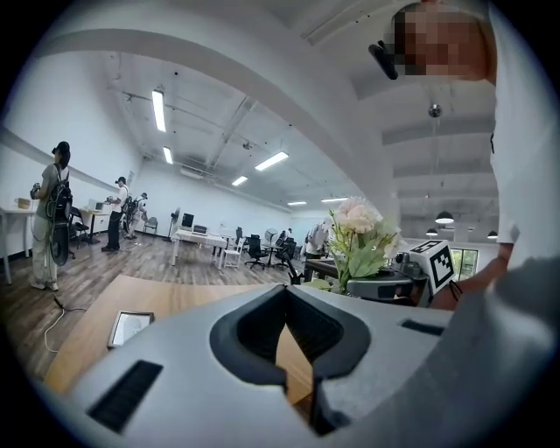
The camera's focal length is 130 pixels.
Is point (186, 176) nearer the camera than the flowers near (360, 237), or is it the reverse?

The flowers near (360, 237)

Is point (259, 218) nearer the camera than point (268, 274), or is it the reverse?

Point (268, 274)

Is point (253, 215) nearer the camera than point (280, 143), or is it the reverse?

Point (280, 143)

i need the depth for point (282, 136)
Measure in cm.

299 cm

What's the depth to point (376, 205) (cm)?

262 cm

